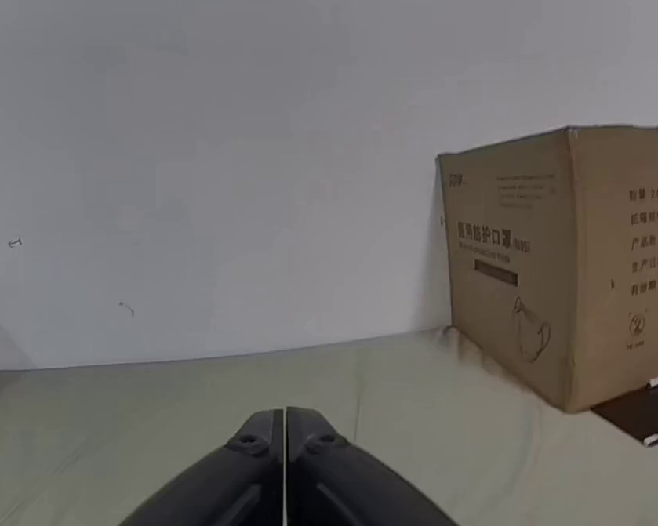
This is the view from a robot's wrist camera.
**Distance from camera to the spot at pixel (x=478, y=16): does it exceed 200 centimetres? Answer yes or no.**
No

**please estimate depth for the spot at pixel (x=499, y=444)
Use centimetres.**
Around 65.5 centimetres

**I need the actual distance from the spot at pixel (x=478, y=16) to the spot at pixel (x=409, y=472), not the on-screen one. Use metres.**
Around 1.233 metres

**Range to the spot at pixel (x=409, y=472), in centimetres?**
Around 61.7 centimetres

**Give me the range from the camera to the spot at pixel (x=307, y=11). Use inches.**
Around 43.8 inches

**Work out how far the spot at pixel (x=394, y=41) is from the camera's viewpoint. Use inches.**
Around 45.5 inches

